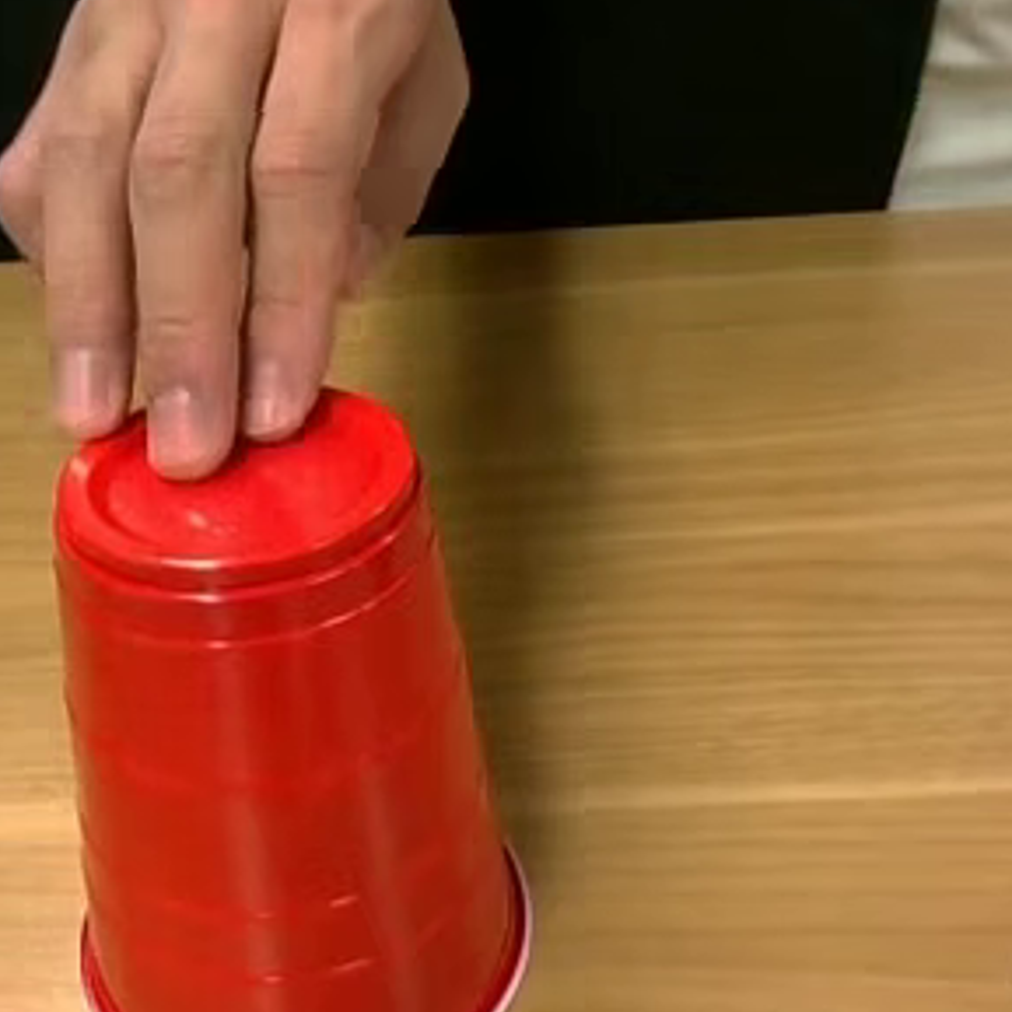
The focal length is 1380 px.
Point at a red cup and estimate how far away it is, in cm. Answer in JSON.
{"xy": [309, 922], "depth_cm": 23.4}
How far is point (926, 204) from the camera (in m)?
0.63
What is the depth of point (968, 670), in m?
0.34
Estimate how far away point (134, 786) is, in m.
0.23
